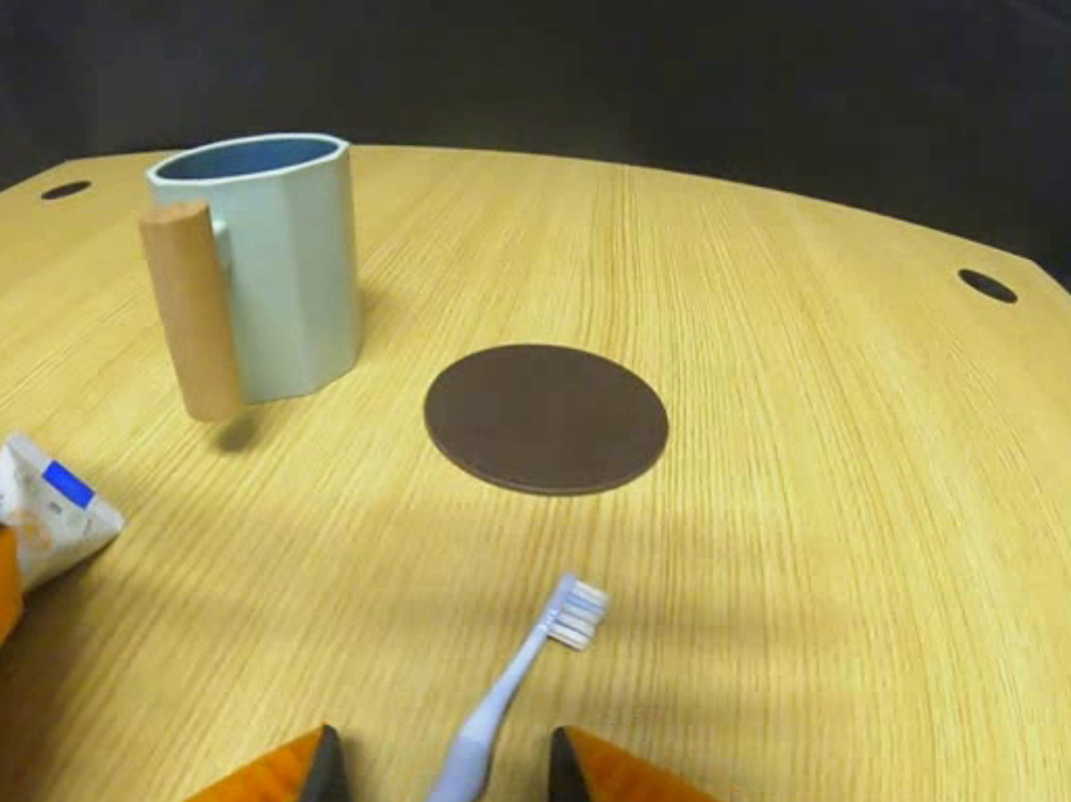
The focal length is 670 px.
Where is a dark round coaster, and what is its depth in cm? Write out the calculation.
Location: (545, 418)
Edge pixels: (425, 419), (666, 419)
Apparent size = 666 - 425 = 241 px
Actual size ≈ 8.9 cm
Depth = focal length × actual size / apparent size = 670 × 8.9 / 241 = 24.7 cm
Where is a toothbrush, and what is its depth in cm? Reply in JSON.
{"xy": [572, 611], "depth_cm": 17.1}
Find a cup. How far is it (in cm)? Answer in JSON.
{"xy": [250, 221], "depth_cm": 20.1}
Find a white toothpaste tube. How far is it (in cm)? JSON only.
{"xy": [65, 522], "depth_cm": 17.7}
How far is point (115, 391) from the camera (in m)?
0.26
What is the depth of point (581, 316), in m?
0.30
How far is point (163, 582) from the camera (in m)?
0.18
